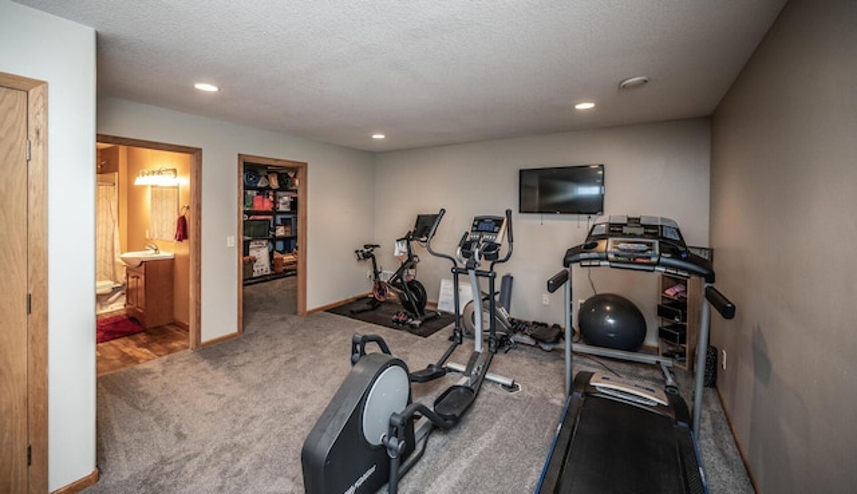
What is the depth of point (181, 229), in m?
4.27
